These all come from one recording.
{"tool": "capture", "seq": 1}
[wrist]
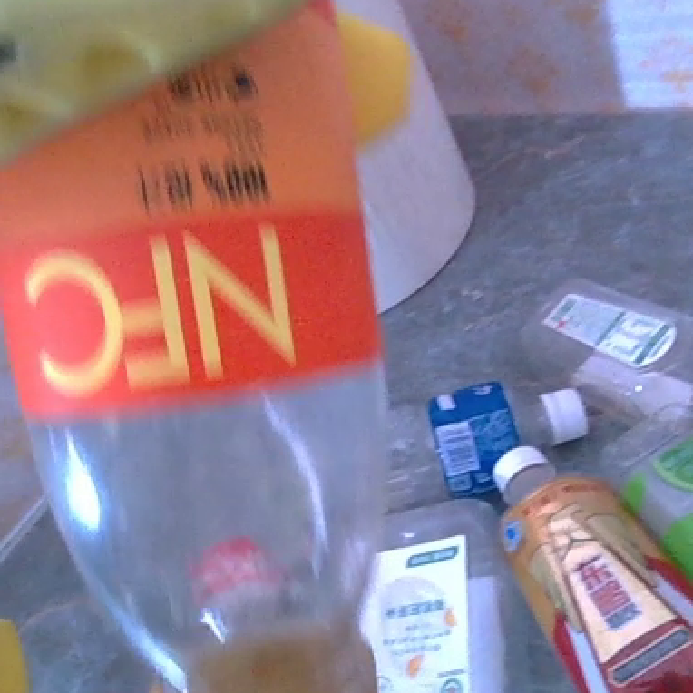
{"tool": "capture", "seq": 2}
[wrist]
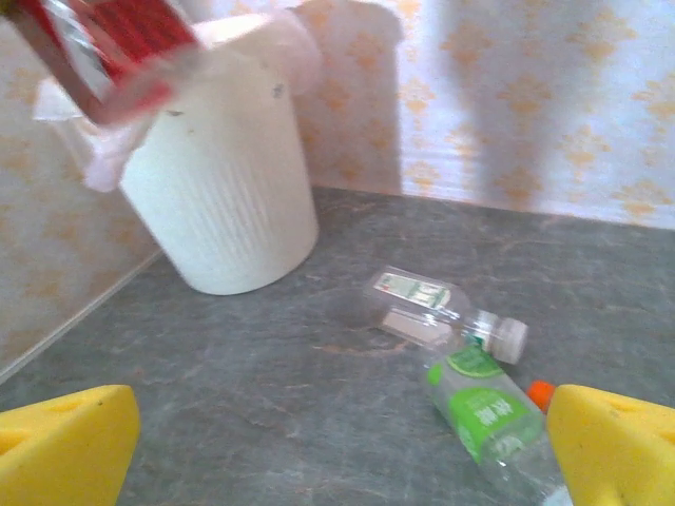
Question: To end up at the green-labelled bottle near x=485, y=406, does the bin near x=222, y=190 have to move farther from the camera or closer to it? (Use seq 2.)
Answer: closer

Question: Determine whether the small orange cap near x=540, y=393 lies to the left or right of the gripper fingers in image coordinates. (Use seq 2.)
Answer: right

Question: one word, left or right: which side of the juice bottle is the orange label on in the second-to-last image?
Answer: left

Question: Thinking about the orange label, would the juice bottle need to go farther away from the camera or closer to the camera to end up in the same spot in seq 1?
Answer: closer

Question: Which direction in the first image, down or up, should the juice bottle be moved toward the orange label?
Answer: up

